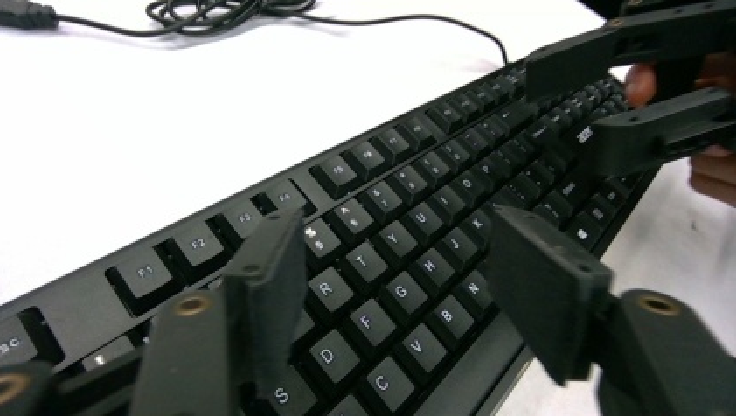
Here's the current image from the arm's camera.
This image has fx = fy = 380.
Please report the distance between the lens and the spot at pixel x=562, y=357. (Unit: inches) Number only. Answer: 2.9
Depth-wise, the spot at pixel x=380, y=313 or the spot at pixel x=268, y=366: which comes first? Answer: spot at pixel x=268, y=366
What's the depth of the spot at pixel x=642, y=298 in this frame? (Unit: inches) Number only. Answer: 2.6
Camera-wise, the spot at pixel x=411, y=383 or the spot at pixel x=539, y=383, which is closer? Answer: spot at pixel x=411, y=383
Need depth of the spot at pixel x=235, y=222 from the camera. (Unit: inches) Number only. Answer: 5.6
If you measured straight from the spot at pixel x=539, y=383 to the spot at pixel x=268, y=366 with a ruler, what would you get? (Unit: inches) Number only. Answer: 5.5
